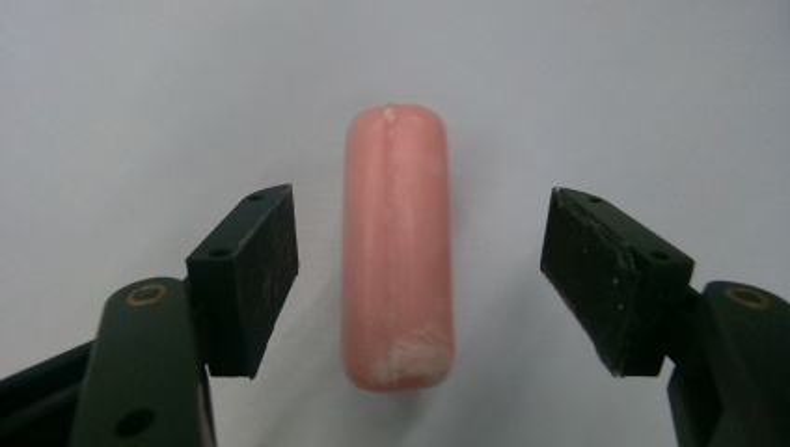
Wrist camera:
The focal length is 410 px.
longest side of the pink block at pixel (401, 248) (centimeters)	8
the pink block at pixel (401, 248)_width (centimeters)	3
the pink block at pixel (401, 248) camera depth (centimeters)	10
